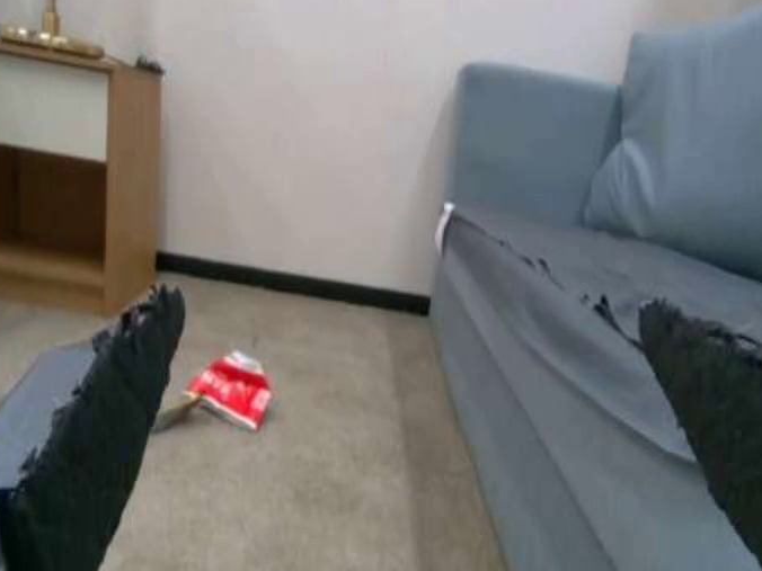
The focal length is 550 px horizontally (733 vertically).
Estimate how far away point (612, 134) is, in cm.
141.1
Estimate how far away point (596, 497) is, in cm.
46.5
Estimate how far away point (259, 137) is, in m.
1.597
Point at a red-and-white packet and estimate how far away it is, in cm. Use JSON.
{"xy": [231, 392], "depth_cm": 100.6}
